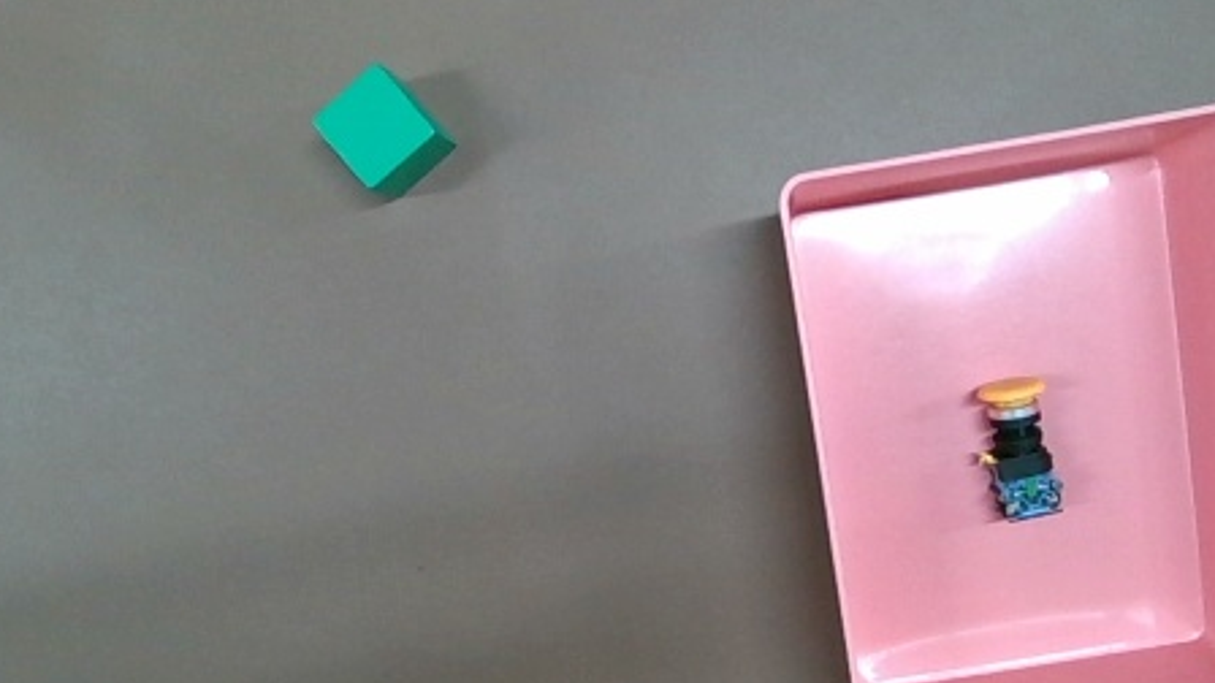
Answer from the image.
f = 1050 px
Looking at the picture, what's the actual width of the green cube at column 378, row 126? I need it in m. -> 0.059m.
What's the range from the camera to the glossy pink plastic rectangular bin at column 1094, row 261? I need it in m. -> 0.613m.
Depth estimate for the green cube at column 378, row 126, please. I need it in m. -> 0.557m.
